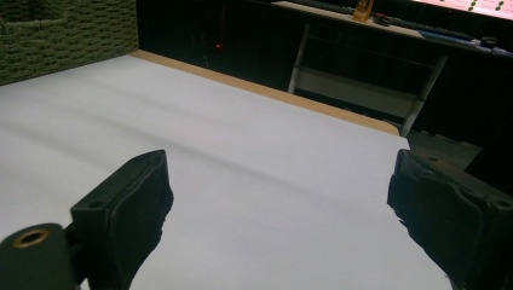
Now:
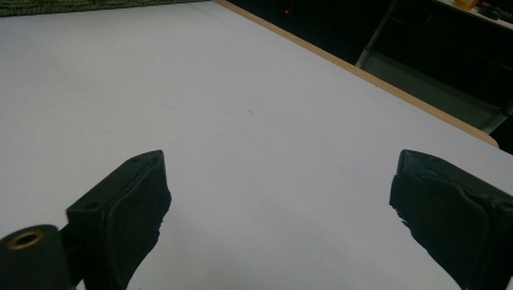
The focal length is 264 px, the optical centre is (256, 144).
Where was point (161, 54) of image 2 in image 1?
[72, 117]
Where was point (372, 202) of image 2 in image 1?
[279, 207]
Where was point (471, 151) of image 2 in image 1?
[370, 142]
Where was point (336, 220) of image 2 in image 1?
[245, 231]
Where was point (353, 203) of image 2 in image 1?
[262, 213]
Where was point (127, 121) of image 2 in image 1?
[33, 189]
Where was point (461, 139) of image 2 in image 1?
[362, 133]
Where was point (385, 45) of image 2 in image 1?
[311, 60]
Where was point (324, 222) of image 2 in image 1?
[234, 236]
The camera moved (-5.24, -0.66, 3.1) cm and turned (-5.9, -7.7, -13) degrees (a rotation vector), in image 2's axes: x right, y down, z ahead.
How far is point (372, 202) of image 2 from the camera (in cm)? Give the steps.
In image 1: (279, 207)
Lens distortion: small
Corrected for the turn = (279, 207) rotated by (5.9, 7.7, 13) degrees = (302, 187)
Shift in x = 302 - 372 = -70 px
Pixels from centre = 302 - 256 = 46 px
Depth = (focal length * move right - pixels from centre * move ahead) / shift = (264 * (-5.24) - 46 * 3.1) / (-70) = (-1383.36 - 142.6) / (-70) = -1525.96 / (-70) = 21.8 cm
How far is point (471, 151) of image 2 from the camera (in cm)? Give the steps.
In image 1: (370, 142)
Lens distortion: small
Corrected for the turn = (370, 142) rotated by (5.9, 7.7, 13) degrees = (415, 146)
Shift in x = 415 - 471 = -56 px
Pixels from centre = 415 - 256 = 159 px
Depth = (focal length * move right - pixels from centre * move ahead) / shift = (264 * (-5.24) - 159 * 3.1) / (-56) = (-1383.36 - 492.9) / (-56) = -1876.26 / (-56) = 33.5 cm
